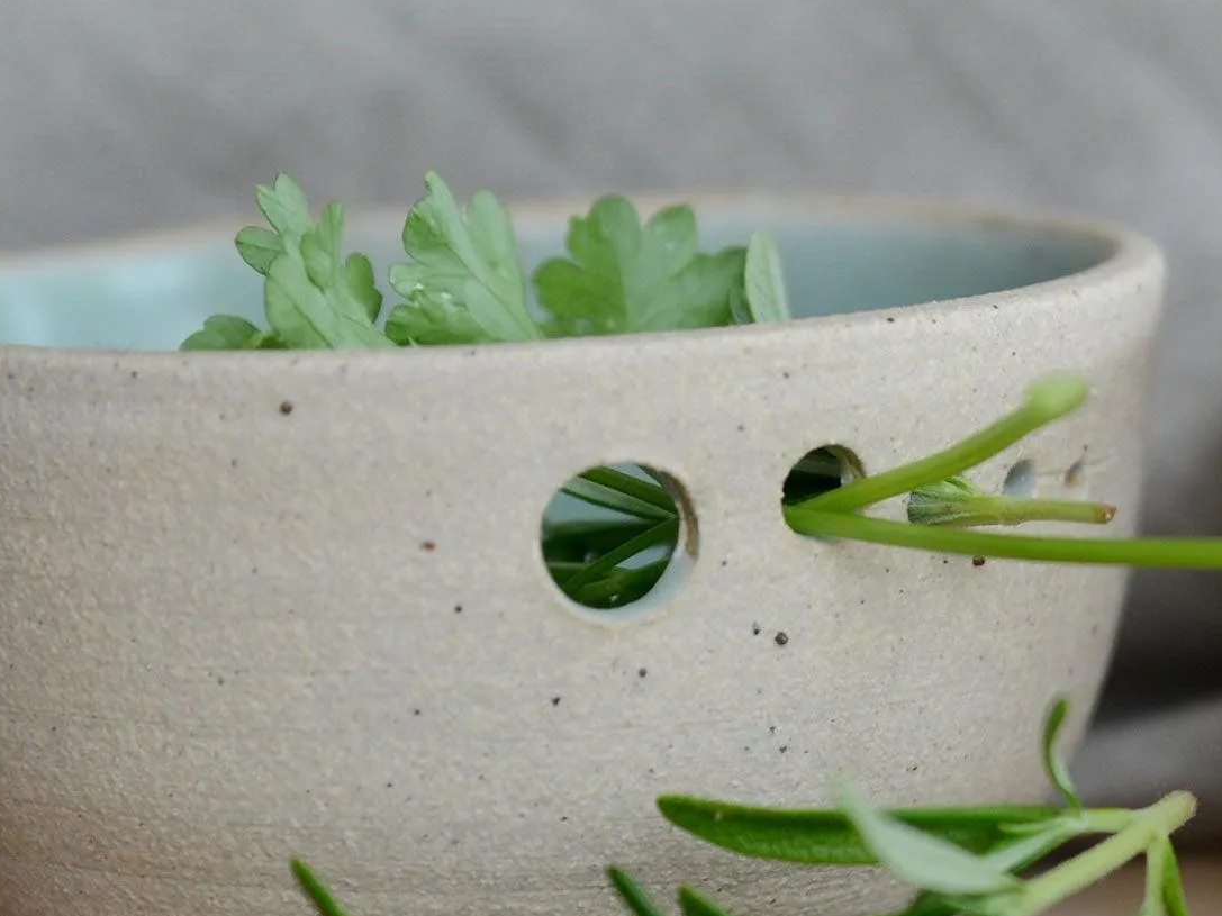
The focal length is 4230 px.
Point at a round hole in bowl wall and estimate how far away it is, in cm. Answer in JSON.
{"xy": [618, 537], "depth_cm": 36.0}
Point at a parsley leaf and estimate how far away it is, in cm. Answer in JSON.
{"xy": [654, 274], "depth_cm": 36.9}
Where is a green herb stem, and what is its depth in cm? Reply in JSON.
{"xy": [1088, 549], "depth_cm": 32.7}
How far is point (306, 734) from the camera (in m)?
0.338
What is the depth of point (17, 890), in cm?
35.5
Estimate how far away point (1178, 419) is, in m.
0.440
